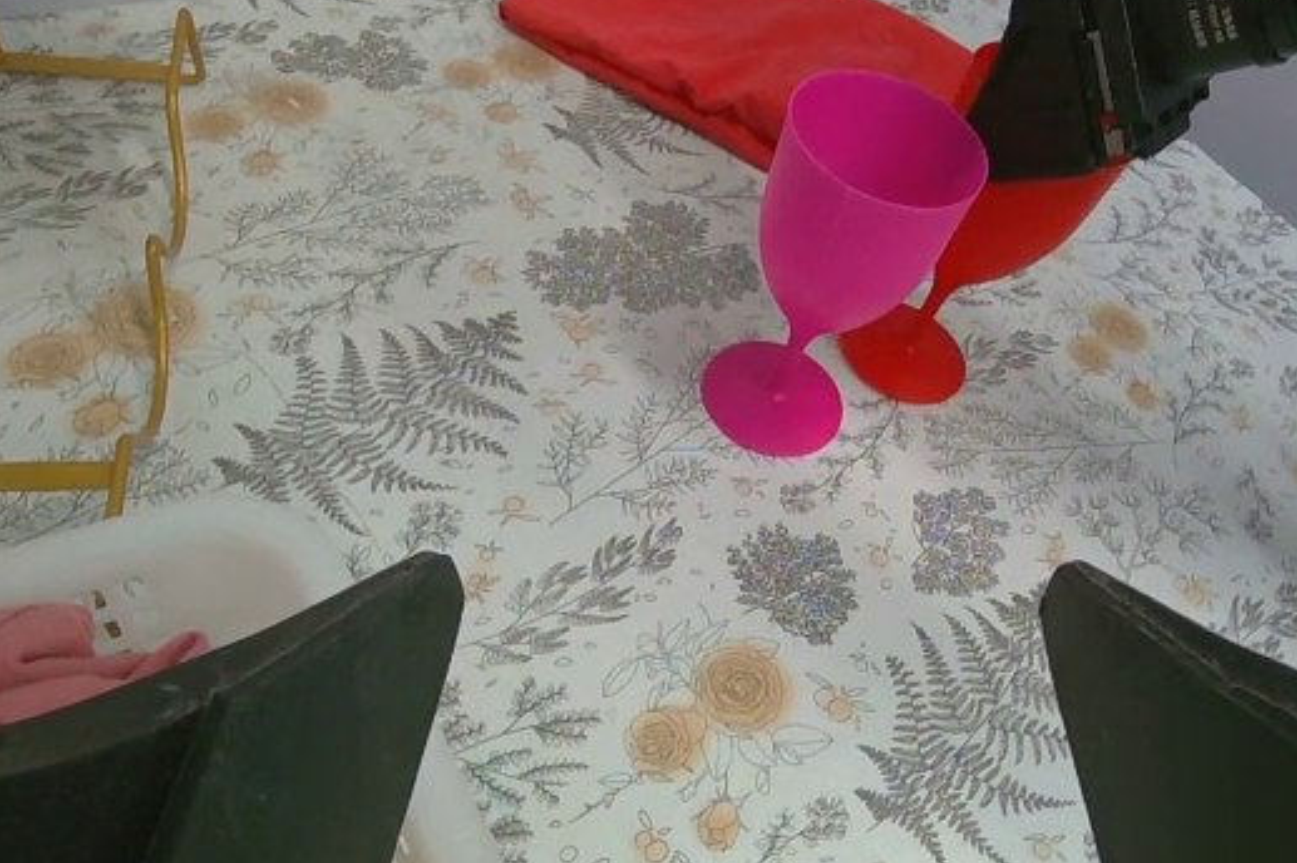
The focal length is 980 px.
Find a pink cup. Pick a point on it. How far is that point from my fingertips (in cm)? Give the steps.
Where the fingertips would meet: pixel (738, 579), depth ≈ 14.9 cm
Pink cup: pixel (861, 262), depth ≈ 37.7 cm
Forward = object depth - fingertip depth = 37.7 - 14.9 = 22.8 cm
Right of the fingertips ≈ 4.2 cm
Down from the fingertips ≈ -9.4 cm
Straight-line distance = √(forward² + right² + down²) = √(22.8² + 4.2² + (-9.4)²) = 25.0 cm
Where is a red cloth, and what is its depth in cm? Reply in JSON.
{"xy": [661, 3], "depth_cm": 64.1}
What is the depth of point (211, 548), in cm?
28.2
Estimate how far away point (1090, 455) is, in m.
0.542
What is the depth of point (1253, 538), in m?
0.538
